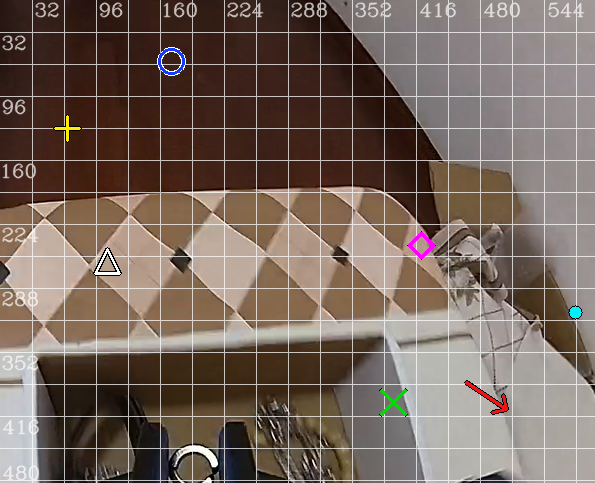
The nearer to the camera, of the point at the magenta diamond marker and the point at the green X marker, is the point at the green X marker.
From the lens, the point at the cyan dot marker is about 830 mm away.
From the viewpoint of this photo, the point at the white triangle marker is 303 mm away.
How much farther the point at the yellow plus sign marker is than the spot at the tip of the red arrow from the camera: 331 mm.
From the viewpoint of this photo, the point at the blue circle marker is 1249 mm away.
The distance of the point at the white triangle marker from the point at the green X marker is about 198 mm.
